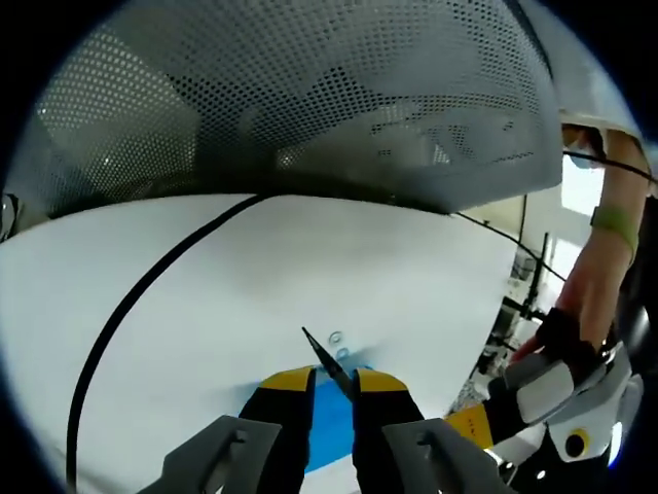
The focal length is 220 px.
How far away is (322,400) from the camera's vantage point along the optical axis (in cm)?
18.4

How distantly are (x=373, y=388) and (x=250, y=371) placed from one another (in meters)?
0.13

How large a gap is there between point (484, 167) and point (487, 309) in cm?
45.4

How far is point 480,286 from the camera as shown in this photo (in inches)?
14.31

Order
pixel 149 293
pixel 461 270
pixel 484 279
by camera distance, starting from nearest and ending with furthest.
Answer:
pixel 149 293 → pixel 461 270 → pixel 484 279

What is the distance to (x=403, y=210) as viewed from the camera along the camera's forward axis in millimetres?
191

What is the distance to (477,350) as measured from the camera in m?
0.55

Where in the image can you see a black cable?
[151, 276]

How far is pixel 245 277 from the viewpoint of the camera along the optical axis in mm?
139

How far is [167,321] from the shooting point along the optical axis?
0.381 ft

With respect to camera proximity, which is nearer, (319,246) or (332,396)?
(319,246)

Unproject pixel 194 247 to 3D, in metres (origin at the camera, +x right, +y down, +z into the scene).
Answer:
(-0.086, -0.010, 0.116)

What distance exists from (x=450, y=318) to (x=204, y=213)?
14.73 inches

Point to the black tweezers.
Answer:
(327, 358)

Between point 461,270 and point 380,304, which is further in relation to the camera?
point 461,270

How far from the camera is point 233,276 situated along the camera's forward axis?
0.13 meters

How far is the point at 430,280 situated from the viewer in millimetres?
249

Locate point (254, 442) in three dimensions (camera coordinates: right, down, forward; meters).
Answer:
(-0.022, 0.051, 0.043)
